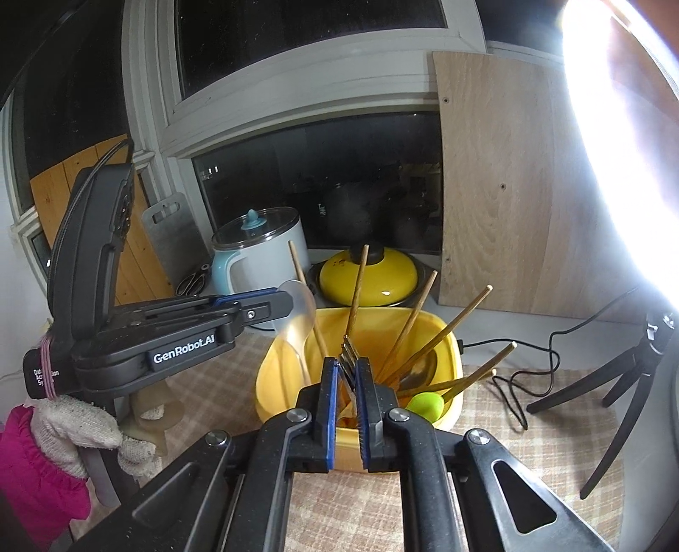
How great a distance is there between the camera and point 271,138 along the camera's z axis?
0.468 metres

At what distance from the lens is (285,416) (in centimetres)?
7.8

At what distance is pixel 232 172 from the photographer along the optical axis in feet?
1.803

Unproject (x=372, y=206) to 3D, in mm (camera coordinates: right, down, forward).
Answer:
(62, -179, 506)

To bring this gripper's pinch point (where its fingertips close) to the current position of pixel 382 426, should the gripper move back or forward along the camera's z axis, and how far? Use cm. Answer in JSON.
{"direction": "back", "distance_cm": 5.3}

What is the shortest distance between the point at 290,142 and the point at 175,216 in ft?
1.185

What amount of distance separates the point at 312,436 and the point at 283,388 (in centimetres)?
13.8

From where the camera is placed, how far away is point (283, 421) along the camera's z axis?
0.246 feet

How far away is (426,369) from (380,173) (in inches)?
15.22

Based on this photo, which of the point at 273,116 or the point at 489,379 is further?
the point at 273,116

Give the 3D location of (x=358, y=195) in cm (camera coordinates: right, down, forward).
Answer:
(3.3, -20.1, 50.0)

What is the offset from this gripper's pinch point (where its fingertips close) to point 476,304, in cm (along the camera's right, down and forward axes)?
(9.4, -3.0, 3.9)

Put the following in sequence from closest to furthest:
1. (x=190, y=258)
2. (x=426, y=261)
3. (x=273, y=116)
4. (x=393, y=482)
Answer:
(x=393, y=482) < (x=273, y=116) < (x=426, y=261) < (x=190, y=258)

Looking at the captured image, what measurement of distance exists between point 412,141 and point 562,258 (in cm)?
32.6

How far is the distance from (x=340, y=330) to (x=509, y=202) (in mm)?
302

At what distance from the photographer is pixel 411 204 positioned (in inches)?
18.72

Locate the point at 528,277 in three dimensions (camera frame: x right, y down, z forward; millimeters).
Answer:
(303, -29, 344)

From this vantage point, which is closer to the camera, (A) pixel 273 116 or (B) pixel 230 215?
(A) pixel 273 116

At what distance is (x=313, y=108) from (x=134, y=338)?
1.449 feet

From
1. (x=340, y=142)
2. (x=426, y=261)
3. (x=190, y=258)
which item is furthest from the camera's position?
(x=190, y=258)

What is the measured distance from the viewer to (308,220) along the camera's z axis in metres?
0.574

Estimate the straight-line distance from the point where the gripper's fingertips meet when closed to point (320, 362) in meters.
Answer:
0.117

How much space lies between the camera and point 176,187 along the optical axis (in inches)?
21.49

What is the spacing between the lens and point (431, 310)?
423 mm

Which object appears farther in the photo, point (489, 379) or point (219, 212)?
point (219, 212)

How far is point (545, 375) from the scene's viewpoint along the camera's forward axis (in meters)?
0.270

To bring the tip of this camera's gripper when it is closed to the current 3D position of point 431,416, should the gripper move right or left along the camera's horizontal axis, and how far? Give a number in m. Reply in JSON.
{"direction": "right", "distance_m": 0.050}
